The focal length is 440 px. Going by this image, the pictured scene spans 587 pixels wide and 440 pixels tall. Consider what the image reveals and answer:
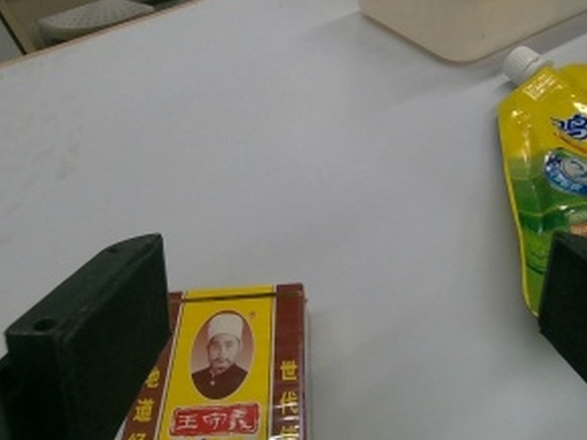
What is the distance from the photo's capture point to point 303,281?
0.652ft

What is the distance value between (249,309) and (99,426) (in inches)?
3.84

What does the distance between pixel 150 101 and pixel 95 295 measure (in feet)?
0.895

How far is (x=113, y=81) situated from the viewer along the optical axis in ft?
1.123

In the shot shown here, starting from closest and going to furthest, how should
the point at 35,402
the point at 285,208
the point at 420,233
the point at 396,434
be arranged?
the point at 35,402, the point at 396,434, the point at 420,233, the point at 285,208

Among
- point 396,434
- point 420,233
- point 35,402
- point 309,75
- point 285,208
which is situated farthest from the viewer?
point 309,75

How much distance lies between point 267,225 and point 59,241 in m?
0.112

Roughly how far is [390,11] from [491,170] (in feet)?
0.525

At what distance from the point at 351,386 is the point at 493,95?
0.676 feet

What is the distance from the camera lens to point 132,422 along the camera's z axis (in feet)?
0.464

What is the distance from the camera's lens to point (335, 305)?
18.8cm

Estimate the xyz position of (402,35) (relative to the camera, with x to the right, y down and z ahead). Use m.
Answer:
(0.081, -0.137, 0.324)

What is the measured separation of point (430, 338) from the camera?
6.79 inches

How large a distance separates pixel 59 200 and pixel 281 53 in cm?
19.1

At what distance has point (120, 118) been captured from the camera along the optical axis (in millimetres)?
307

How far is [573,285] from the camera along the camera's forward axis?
0.268 feet

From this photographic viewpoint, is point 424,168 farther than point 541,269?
Yes

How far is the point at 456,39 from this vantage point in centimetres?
28.1

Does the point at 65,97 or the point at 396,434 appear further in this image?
the point at 65,97

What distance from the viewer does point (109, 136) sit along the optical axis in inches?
11.58

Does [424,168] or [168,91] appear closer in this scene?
[424,168]

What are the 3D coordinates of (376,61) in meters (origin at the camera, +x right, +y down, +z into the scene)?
(0.060, -0.114, 0.315)

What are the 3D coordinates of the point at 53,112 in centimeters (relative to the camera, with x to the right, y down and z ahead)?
(-17.4, -7.8, 32.3)
